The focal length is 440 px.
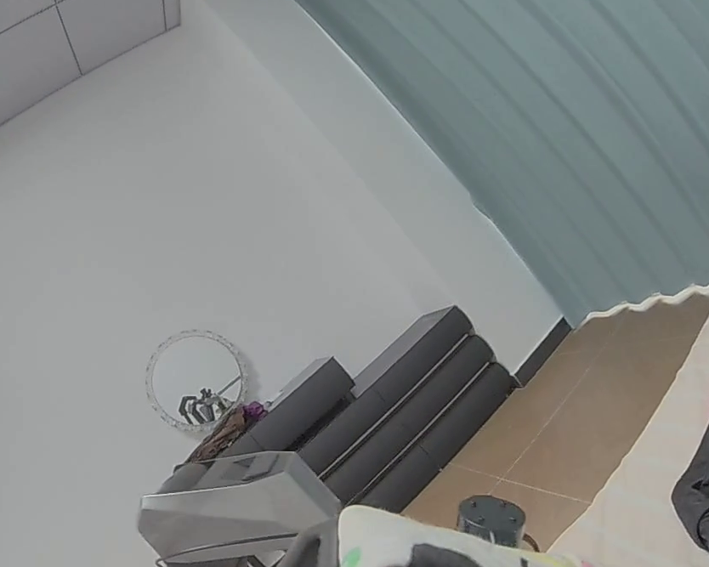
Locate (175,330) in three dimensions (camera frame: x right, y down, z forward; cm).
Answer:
(-88.9, 23.0, 207.7)

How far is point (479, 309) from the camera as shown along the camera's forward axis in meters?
2.171

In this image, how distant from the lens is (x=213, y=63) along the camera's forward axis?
2442 millimetres

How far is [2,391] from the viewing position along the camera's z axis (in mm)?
1745

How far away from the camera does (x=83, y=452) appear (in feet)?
5.924

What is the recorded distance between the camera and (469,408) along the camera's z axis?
2.038 meters

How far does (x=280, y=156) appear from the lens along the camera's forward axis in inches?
96.37

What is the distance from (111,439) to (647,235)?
258.9 centimetres

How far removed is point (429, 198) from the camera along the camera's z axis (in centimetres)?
221.0

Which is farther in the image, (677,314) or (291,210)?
(291,210)

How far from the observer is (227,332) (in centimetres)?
215.0

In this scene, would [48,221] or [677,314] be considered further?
[48,221]

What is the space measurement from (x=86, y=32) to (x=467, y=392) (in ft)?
9.084

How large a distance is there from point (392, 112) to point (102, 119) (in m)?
1.634

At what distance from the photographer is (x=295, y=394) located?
179.9 centimetres

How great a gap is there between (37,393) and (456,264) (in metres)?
2.182

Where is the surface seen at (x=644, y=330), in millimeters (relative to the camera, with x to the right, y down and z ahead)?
(1282, 198, 1734)

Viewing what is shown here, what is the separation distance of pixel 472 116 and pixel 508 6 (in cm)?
56.4

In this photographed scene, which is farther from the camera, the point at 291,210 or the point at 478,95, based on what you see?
the point at 291,210

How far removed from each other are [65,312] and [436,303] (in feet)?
6.269

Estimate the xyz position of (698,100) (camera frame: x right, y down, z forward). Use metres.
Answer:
(1.134, -0.603, 1.173)
